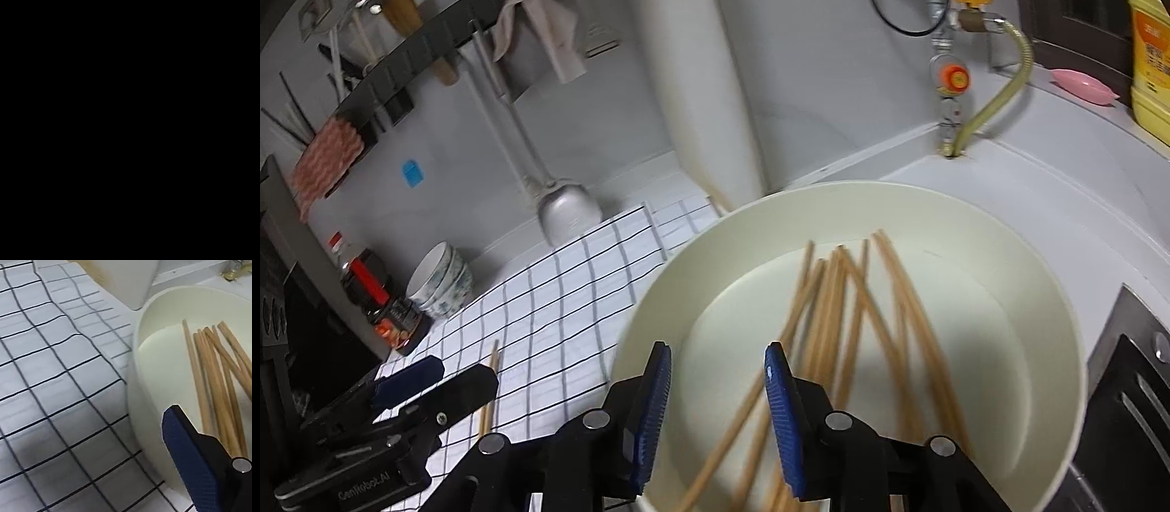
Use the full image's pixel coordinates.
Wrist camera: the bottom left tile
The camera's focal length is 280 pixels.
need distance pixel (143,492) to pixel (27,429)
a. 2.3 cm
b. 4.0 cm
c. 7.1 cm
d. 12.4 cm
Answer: d
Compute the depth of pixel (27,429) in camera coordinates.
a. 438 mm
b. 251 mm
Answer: b
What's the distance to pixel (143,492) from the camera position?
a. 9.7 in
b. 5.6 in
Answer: a
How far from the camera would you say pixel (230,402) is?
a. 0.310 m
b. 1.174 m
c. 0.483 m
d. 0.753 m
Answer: a
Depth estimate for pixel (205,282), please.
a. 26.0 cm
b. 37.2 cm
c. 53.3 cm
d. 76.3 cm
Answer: c
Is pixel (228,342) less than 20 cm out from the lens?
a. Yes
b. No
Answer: b
